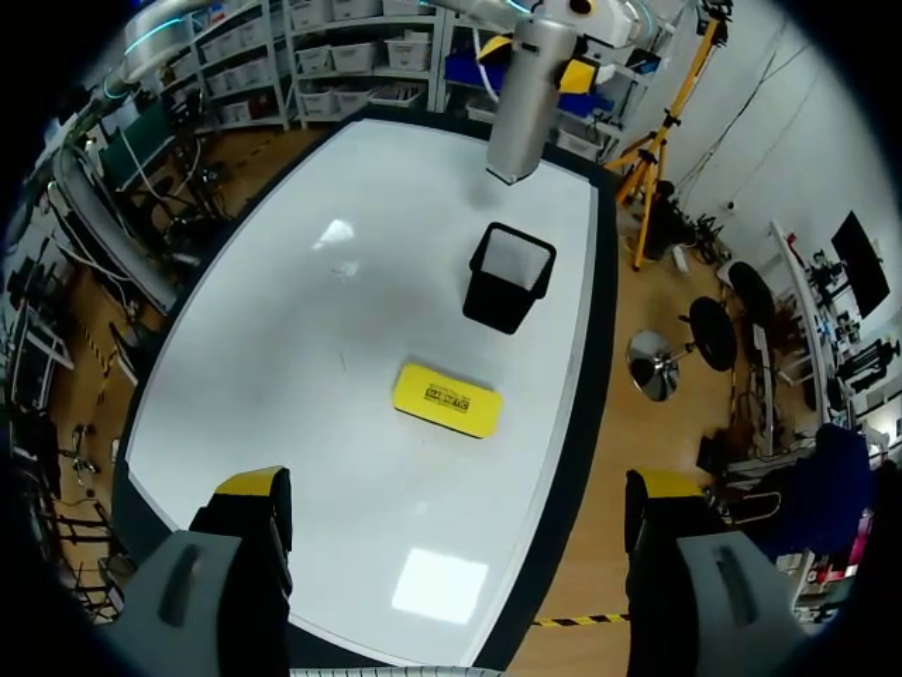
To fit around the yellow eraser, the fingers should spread 0.048 m.
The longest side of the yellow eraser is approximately 0.109 m.
